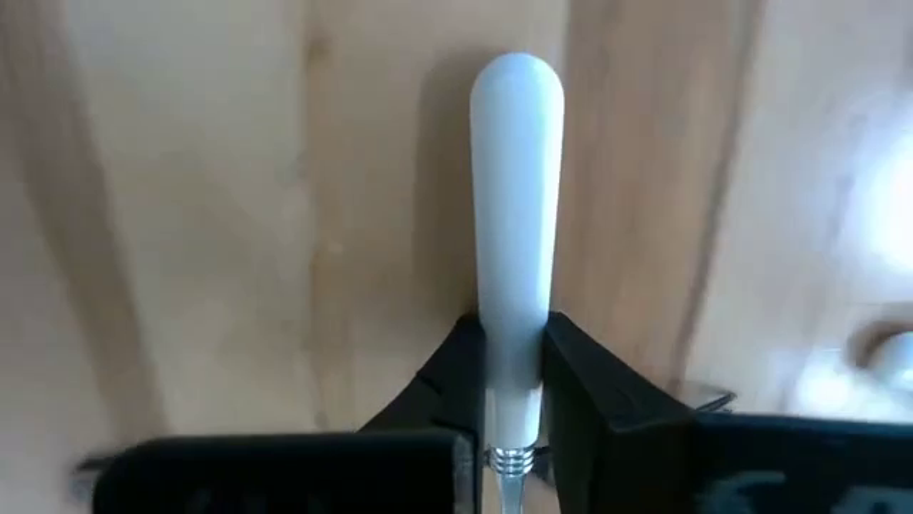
How far into the scene is the white handle, counting from the camera in centimeters? No need to be exact.
Answer:
9
